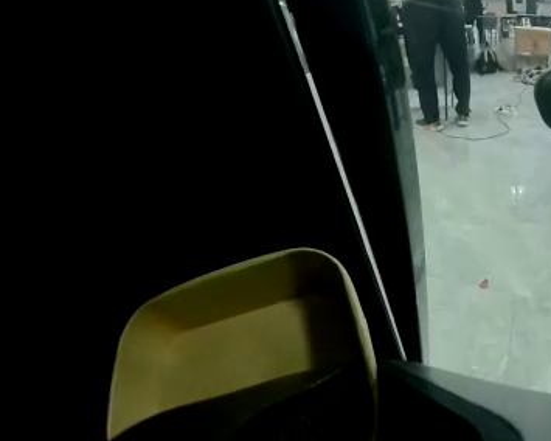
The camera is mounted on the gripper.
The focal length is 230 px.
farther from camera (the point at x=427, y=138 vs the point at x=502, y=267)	The point at x=427, y=138
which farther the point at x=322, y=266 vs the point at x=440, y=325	The point at x=440, y=325
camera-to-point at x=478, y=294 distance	53 centimetres
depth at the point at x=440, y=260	71 centimetres
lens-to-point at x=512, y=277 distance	49 centimetres
